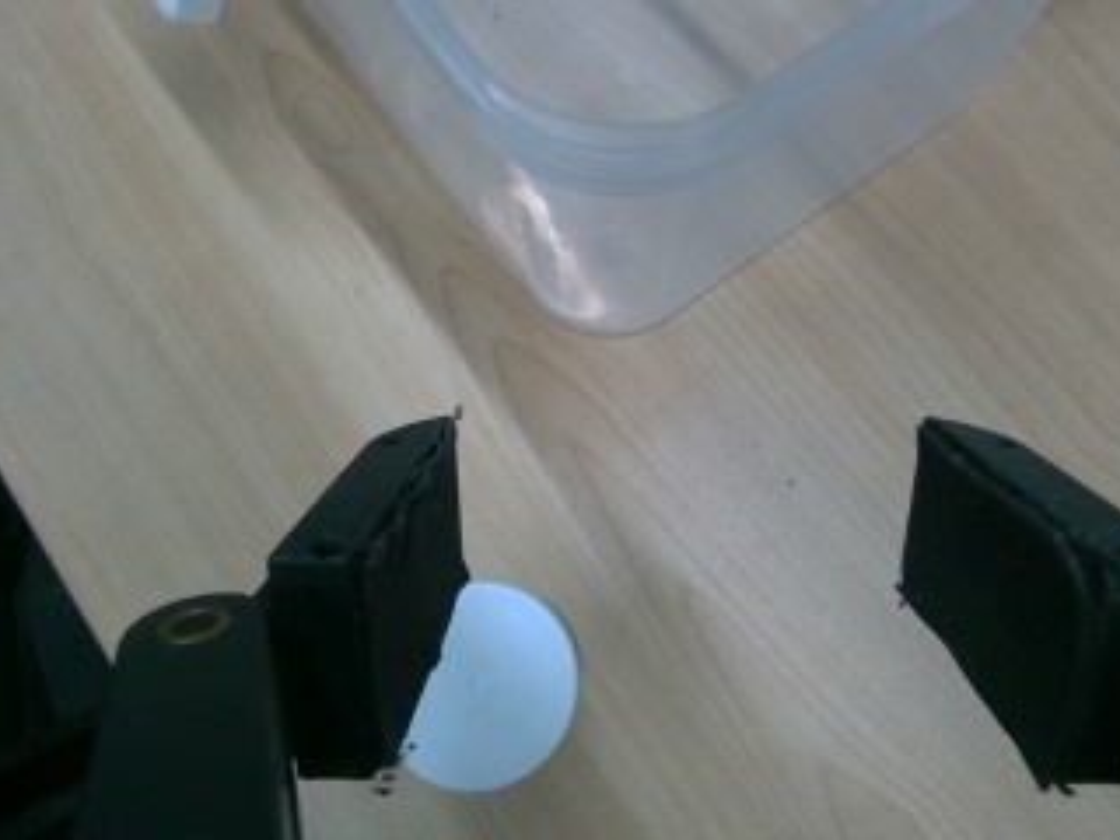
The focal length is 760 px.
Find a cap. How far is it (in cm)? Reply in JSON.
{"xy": [491, 687], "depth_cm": 15.2}
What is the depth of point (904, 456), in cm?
21.9
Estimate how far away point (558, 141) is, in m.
0.13
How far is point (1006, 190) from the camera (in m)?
0.24
